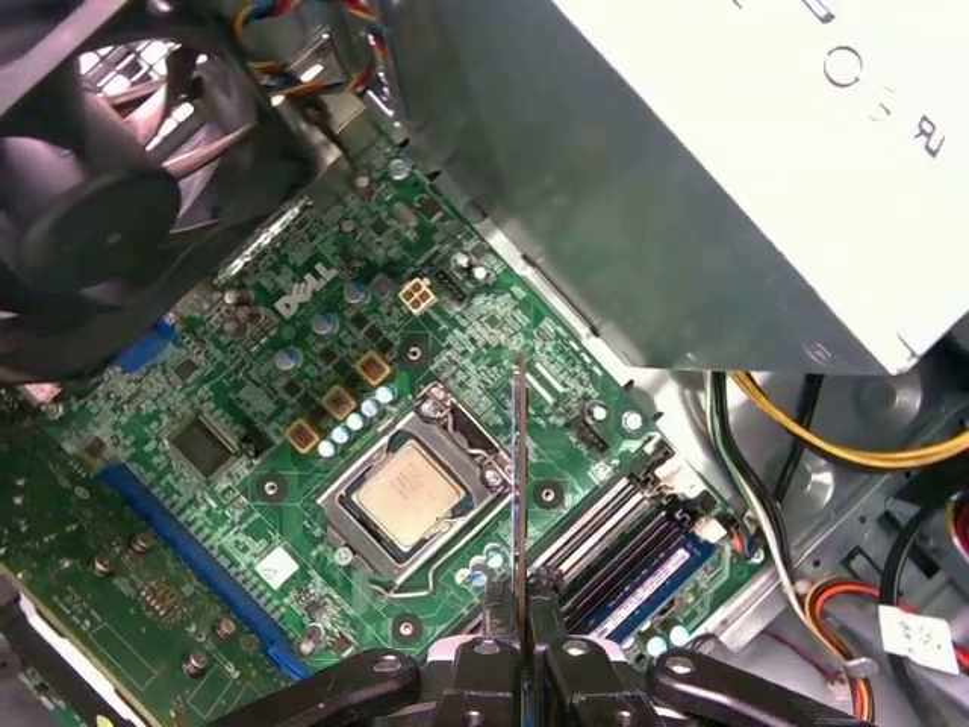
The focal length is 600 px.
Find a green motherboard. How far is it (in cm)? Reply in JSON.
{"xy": [318, 424], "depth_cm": 23.1}
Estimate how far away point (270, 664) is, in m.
0.213
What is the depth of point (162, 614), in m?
0.187
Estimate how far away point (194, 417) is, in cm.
22.7
